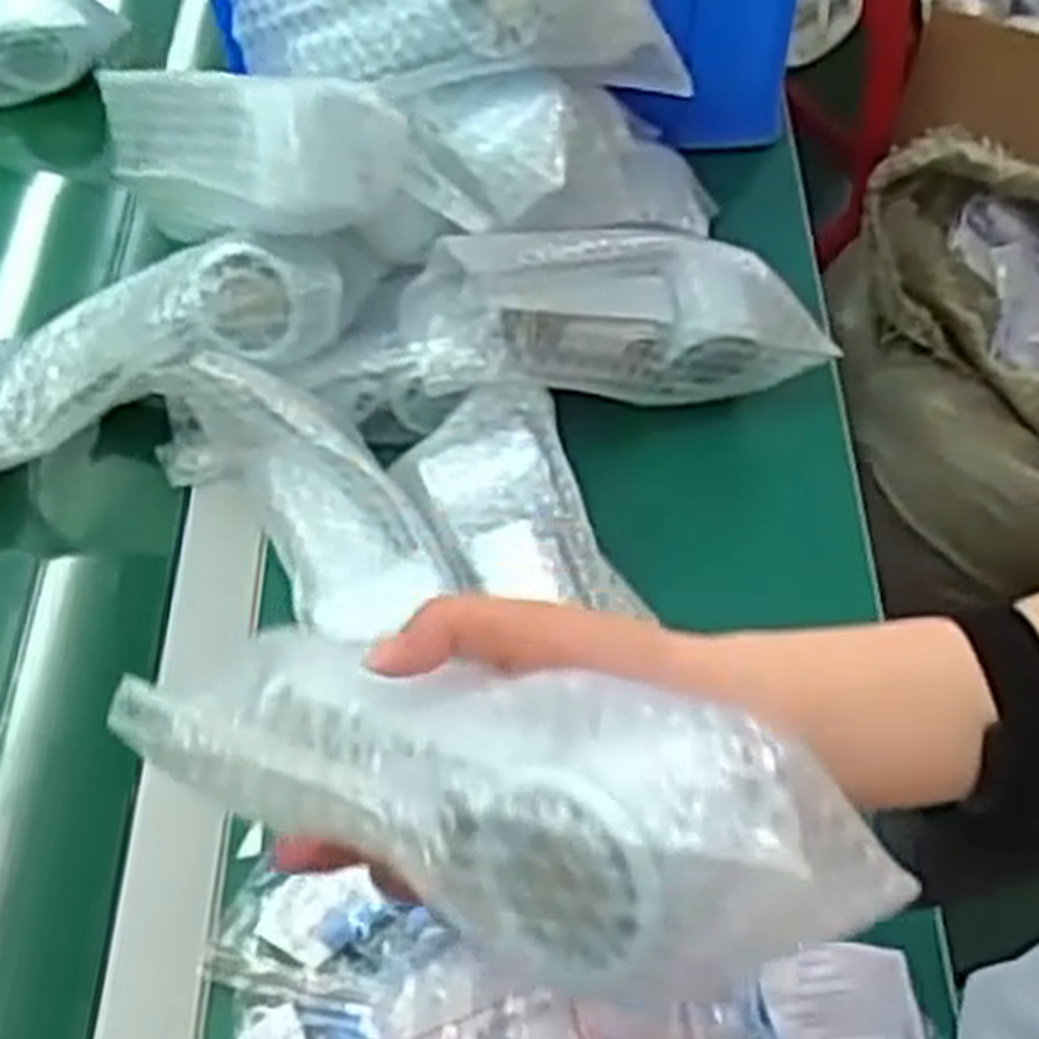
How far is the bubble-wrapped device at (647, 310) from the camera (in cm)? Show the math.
Opposite edges: (401, 323), (821, 326)
Physical span ~ 21.0 cm
Apparent span = sqrt((821 - 401)**2 + (326 - 323)**2) = 420 px
Focal length ~ 1390 px
Distance from the camera = focal length * physical span / apparent span = 1390 * 21.0 / 420 = 69.5 cm
